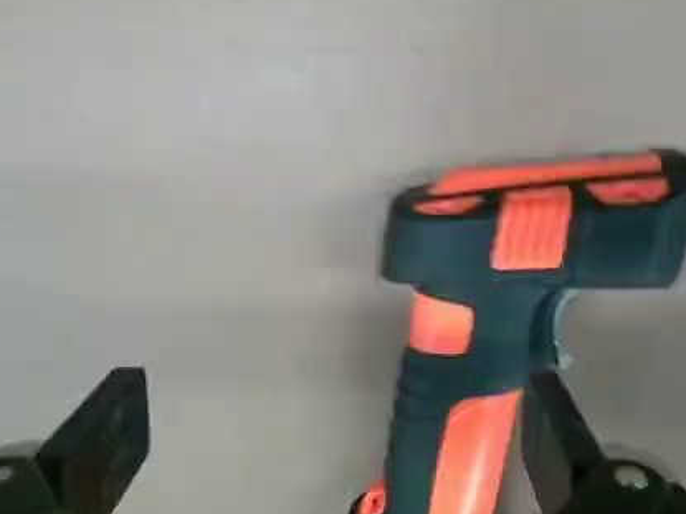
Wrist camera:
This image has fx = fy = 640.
What about the black-and-orange scanner at (473, 478), within 2in of the jaw tips? Yes or no? Answer: no
